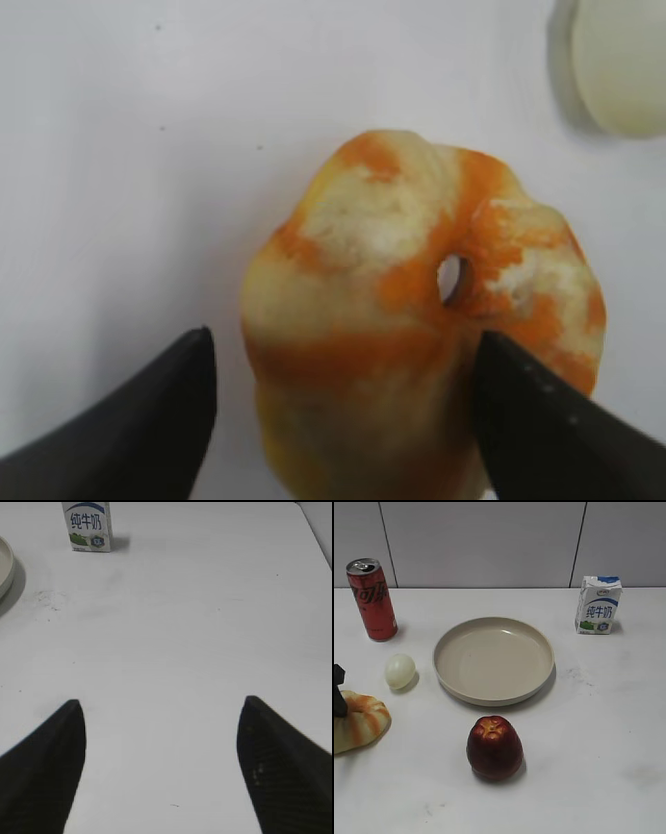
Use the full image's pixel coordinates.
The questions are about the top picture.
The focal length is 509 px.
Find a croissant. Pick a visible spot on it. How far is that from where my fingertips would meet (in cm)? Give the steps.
Where the fingertips would meet: pixel (345, 374), depth ≈ 12.0 cm
Croissant: pixel (416, 312), depth ≈ 10.3 cm
Forward = object depth - fingertip depth = 10.3 - 12.0 = -1.7 cm
Right of the fingertips ≈ 1.4 cm
Down from the fingertips ≈ -1.7 cm
Straight-line distance = √(forward² + right² + down²) = √((-1.7)² + 1.4² + (-1.7)²) = 2.8 cm
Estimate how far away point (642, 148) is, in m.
0.150
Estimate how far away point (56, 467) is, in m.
0.068
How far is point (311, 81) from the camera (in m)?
0.125
